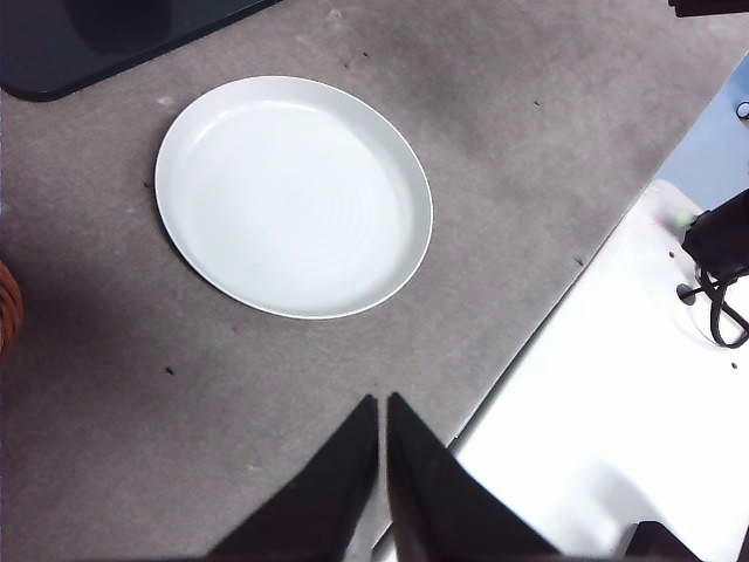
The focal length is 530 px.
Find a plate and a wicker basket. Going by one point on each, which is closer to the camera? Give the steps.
Plate: at (295, 198), depth ≈ 37.1 cm
Wicker basket: at (12, 303), depth ≈ 23.7 cm
Compare the depths: 23.7 < 37.1
Answer: wicker basket
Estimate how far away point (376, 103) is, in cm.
43.3
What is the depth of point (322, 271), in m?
0.36
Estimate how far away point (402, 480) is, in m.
0.09
